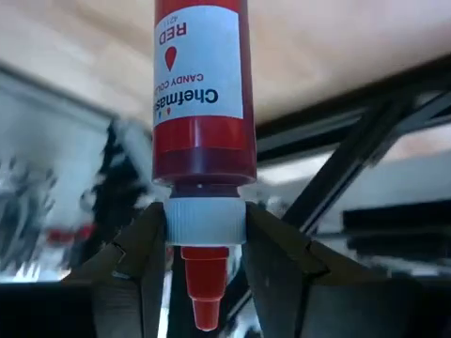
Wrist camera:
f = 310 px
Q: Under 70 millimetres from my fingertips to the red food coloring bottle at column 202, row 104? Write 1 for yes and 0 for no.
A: 1
